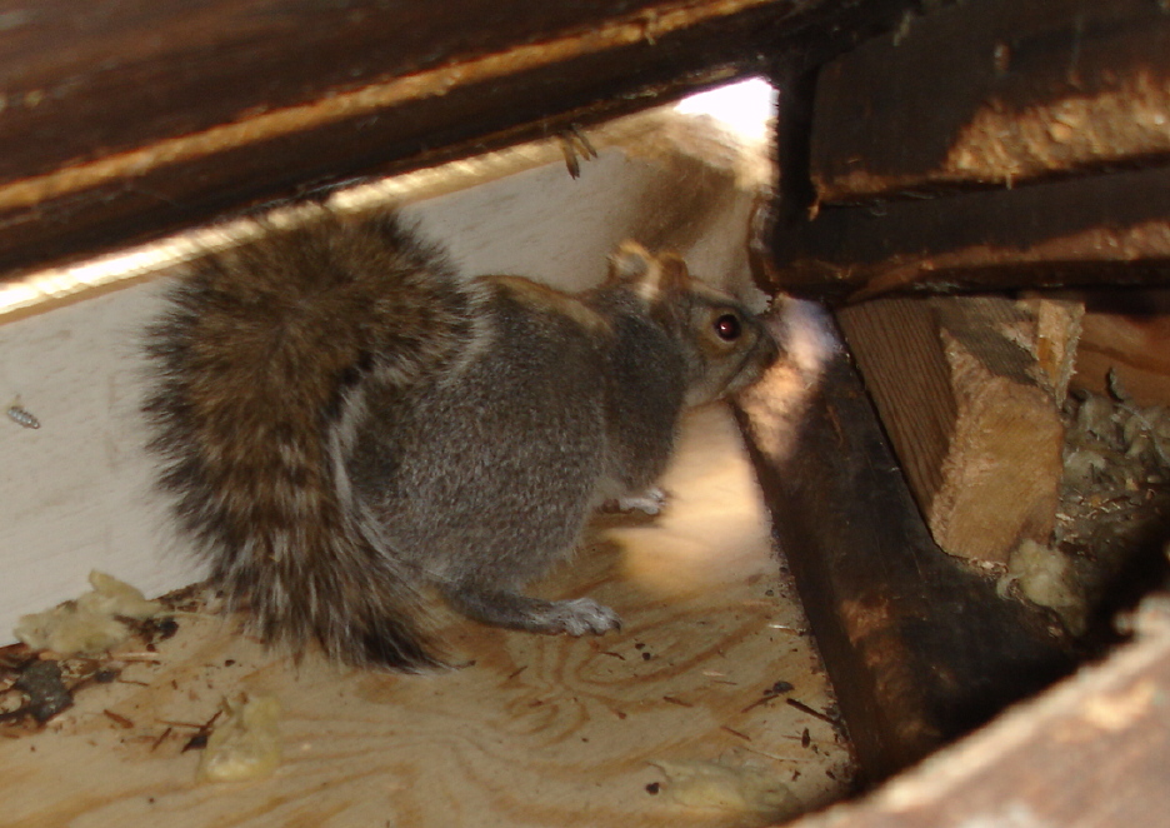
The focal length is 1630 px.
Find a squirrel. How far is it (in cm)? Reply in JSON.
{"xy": [419, 425], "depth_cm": 58.7}
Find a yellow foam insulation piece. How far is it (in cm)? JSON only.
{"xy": [88, 618], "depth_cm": 63.2}
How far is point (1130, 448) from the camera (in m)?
0.656
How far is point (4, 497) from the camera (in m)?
0.593
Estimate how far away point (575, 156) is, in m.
0.653
